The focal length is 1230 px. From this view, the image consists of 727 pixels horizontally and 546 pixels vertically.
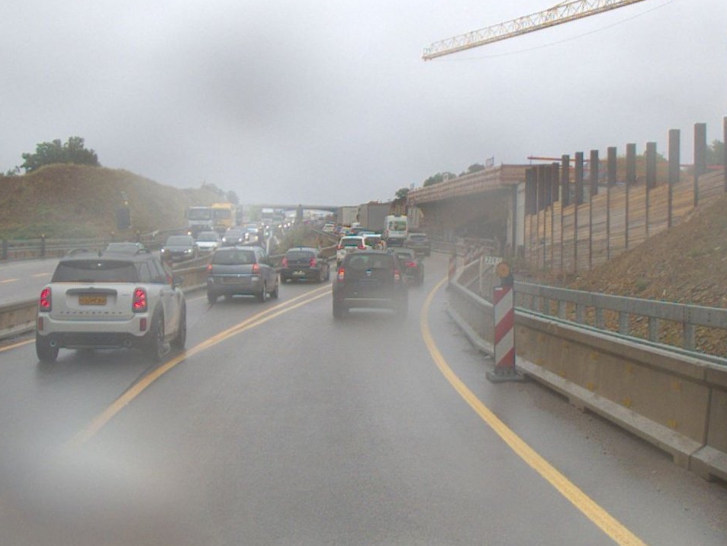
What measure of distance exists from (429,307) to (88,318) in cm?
470

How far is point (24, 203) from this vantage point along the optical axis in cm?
1694

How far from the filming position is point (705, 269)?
26.3 m

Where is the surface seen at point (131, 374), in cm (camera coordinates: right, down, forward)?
(-321, 133, 1698)

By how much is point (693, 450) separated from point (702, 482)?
65cm

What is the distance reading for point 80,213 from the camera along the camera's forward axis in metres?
17.0

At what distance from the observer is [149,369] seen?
17.1 m

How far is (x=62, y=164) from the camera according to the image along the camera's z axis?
55.6ft

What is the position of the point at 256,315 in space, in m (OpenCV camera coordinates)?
(-2.64, 0.99, 30.20)

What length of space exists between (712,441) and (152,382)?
778 centimetres

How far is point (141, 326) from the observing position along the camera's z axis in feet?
56.1

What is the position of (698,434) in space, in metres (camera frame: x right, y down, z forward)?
(2.65, 1.22, 9.88)

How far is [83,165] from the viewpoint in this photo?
16.9 metres

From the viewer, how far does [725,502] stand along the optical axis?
26.7 ft

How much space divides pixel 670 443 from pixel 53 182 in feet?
32.6

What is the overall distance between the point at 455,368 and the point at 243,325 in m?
10.8

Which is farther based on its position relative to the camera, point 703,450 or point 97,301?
point 97,301

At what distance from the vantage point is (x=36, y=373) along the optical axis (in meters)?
16.8

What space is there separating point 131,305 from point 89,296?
59 centimetres
